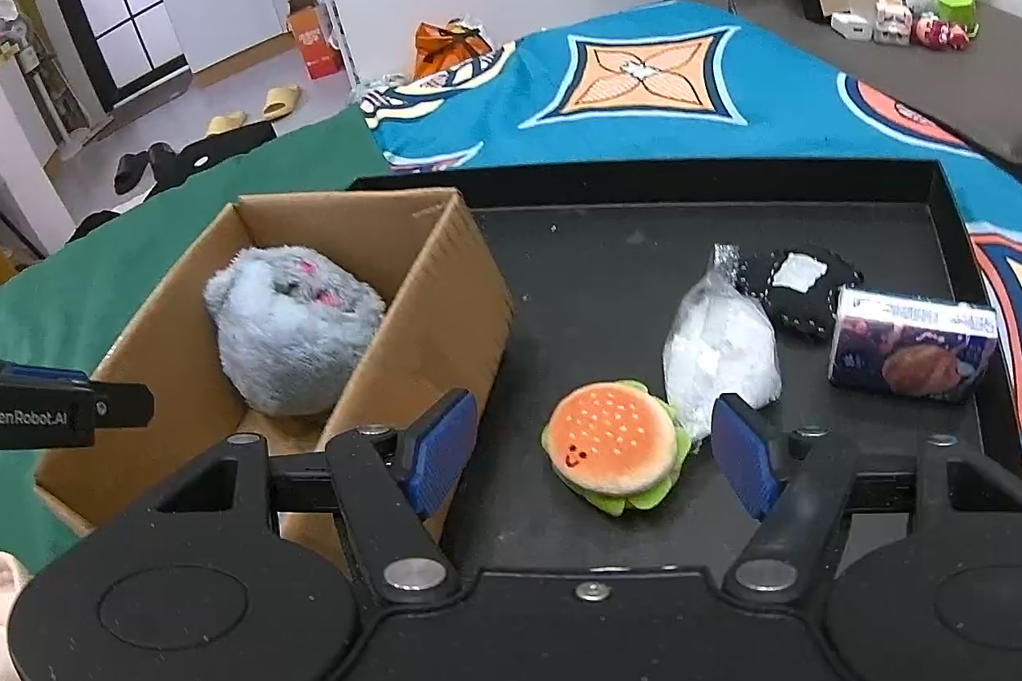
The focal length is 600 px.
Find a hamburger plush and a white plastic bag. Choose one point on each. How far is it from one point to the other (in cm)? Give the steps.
Hamburger plush: at (614, 444), depth ≈ 22.0 cm
White plastic bag: at (720, 350), depth ≈ 23.9 cm
Gap across the image ≈ 5.5 cm
Depth gap = 23.9 − 22.0 = 1.9 cm
Distance = √(gap across the image² + depth gap²) = √(5.5² + 1.9²) = 5.8 cm
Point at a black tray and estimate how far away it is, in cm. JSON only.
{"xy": [736, 186], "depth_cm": 34.9}
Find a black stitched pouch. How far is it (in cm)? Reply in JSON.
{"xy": [803, 290], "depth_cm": 27.4}
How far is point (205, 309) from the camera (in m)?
0.262
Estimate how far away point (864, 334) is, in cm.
22.1
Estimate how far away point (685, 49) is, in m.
0.538
